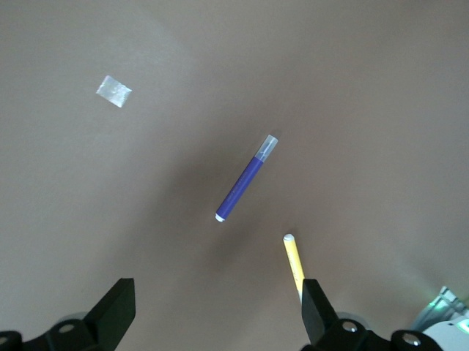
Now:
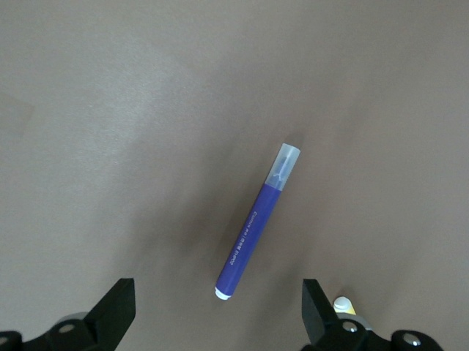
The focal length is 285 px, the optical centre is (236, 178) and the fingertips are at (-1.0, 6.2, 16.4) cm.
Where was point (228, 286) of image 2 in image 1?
[224, 213]
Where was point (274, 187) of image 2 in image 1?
[259, 159]
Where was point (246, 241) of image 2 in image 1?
[238, 189]
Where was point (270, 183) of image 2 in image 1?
[258, 156]
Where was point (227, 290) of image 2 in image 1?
[223, 215]
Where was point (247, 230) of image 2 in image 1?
[240, 182]
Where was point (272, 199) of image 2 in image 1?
[257, 166]
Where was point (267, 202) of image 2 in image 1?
[254, 168]
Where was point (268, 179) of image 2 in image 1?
[257, 154]
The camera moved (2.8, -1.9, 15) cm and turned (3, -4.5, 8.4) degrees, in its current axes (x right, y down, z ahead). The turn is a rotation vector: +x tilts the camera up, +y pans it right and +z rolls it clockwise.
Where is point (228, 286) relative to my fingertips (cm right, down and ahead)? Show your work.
Same point in image 1: (224, 213)
Lens distortion: small
With the camera's turn undone = (224, 213) rotated by (-3, 4.5, -8.4) degrees = (253, 228)
Disparity in y = 228 - 286 = -58 px
Pixels from centre = 228 - 178 = 50 px
Depth = (focal length * move down - pixels from centre * move ahead) / disparity = (285 * (-1.9) - 50 * 15) / (-58) = (-541.5 - 750) / (-58) = -1291.5 / (-58) = 22.3 cm
Right of the camera = (x - centre x) * depth / focal length = (228 - 236) * 22.3 / 285 = -0.6 cm
Down from the camera = (y - centre y) * depth / focal length = (286 - 178) * 22.3 / 285 = 8.5 cm
Offset = (right, down, depth) - fingertips = (-0.6, 8.5, 22.3) - (-1.0, 6.2, 16.4) = (0.4, 2.3, 5.9) cm
Between the fingers? no
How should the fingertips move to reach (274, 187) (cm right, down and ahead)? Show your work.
Same point in image 1: (259, 159)
Lens distortion: small
With the camera's turn undone = (259, 159) rotated by (-3, 4.5, -8.4) degrees = (280, 169)
Disparity in y = 169 - 187 = -18 px
Pixels from centre = 169 - 178 = -9 px
Depth = (focal length * move down - pixels from centre * move ahead) / disparity = (285 * (-1.9) - (-9) * 15) / (-18) = (-541.5 - (-135)) / (-18) = -406.5 / (-18) = 22.6 cm
Right of the camera = (x - centre x) * depth / focal length = (274 - 236) * 22.6 / 285 = 3.0 cm
Down from the camera = (y - centre y) * depth / focal length = (187 - 178) * 22.6 / 285 = 0.7 cm
Offset = (right, down, depth) - fingertips = (3.0, 0.7, 22.6) - (-1.0, 6.2, 16.4) = (4.0, -5.5, 6.2) cm
Between the fingers? no
